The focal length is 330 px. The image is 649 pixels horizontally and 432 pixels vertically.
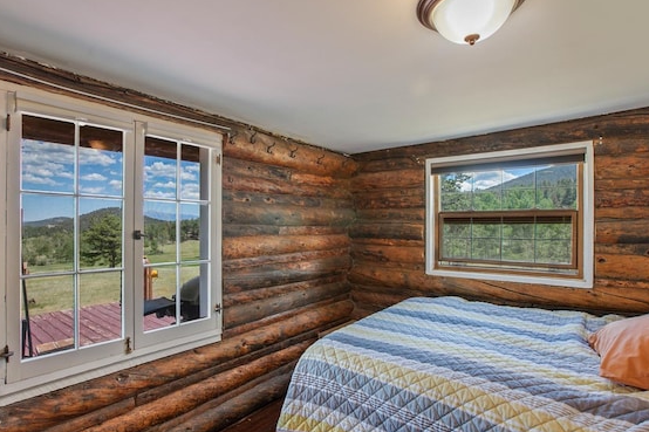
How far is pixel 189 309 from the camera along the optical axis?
2425mm

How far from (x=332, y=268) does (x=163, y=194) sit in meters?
2.09

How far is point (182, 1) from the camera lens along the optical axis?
51.2 inches

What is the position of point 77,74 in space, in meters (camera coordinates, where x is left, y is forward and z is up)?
(1.37, 1.87, 0.79)

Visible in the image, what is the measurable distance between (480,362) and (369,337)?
26.7 inches

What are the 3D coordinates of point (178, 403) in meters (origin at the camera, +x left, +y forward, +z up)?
(0.99, 2.21, -1.27)

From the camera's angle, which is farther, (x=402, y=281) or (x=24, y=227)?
(x=402, y=281)

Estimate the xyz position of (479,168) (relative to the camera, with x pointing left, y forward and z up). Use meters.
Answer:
(-1.55, 3.31, 0.48)

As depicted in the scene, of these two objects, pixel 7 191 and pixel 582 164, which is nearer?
pixel 7 191

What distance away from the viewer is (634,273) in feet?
8.34

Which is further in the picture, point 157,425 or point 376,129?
point 376,129

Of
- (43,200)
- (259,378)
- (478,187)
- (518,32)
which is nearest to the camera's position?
(518,32)

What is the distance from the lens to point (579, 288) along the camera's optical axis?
2.73m

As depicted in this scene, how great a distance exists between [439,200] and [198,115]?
255cm

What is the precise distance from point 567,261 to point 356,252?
2103mm

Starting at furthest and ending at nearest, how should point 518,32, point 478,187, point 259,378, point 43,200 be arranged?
point 478,187
point 259,378
point 43,200
point 518,32

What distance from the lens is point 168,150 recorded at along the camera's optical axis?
2.33 metres

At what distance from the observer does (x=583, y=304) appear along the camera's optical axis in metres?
2.71

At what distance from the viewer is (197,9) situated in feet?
4.43

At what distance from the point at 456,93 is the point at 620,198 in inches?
64.3

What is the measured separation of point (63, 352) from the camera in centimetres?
179

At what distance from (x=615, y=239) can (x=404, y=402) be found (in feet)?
7.40

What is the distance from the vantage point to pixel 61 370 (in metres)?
1.77
